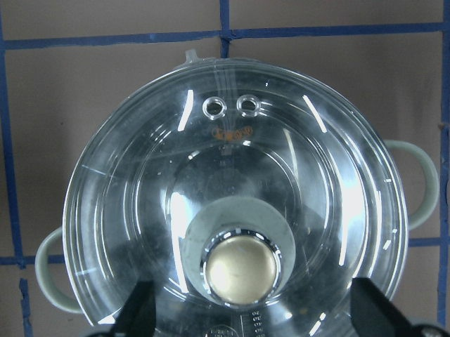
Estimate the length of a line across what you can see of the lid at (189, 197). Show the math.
True size ≈ 23.2 cm
Endpoints: (67, 197), (403, 197)
Apparent size = 403 − 67 = 336 px
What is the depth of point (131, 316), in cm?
11.5
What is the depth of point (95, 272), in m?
0.230
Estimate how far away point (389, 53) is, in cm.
35.1
